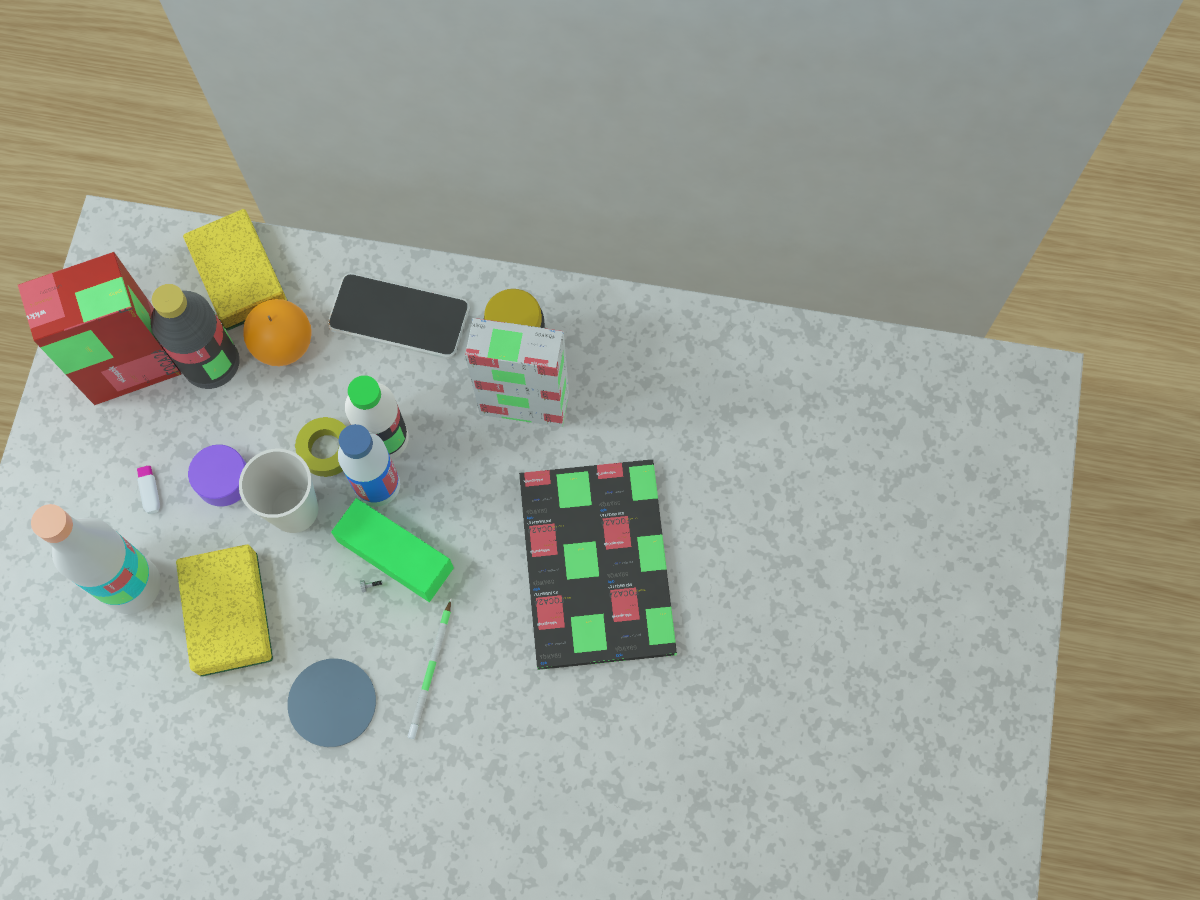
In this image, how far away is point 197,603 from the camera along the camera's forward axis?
4.832 ft

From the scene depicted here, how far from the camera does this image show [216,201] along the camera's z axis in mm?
2496

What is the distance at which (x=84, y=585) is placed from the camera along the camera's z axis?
139.1 cm

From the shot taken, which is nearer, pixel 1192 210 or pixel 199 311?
pixel 199 311

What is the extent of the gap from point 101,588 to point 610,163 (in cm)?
88.8

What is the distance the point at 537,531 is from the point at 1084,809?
3.575 feet

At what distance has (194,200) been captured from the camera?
249.7cm

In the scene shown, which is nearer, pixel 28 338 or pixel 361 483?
pixel 361 483

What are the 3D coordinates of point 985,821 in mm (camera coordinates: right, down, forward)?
(364, 351, 1432)

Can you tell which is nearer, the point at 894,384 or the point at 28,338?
the point at 894,384

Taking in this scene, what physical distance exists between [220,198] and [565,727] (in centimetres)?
137.2

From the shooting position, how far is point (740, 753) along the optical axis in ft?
4.773

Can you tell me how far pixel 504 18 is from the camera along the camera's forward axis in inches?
66.84

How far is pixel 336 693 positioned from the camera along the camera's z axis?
58.00 inches

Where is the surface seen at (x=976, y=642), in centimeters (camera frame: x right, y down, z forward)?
(36.9, 18.9, 148.7)

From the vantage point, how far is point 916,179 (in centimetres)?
186.5

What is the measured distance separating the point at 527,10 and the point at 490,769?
32.39 inches

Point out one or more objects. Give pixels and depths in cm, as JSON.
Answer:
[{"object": "coaster", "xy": [331, 702], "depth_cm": 147.0}]
